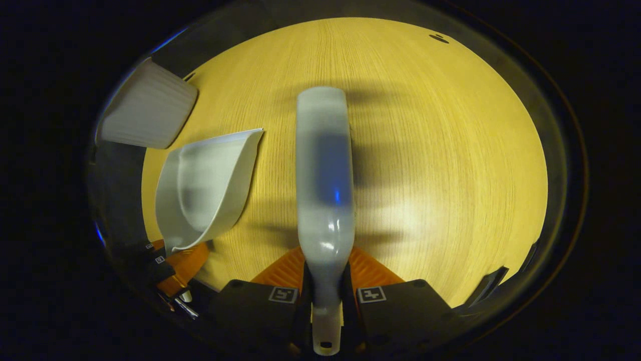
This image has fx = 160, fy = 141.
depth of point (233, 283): 2.5 inches
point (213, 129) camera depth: 6.5 inches
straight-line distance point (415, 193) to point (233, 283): 6.2 inches
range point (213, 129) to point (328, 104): 6.7 inches
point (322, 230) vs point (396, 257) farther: point (396, 257)
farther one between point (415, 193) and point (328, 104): point (415, 193)
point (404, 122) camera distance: 5.0 inches
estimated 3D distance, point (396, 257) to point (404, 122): 5.8 inches
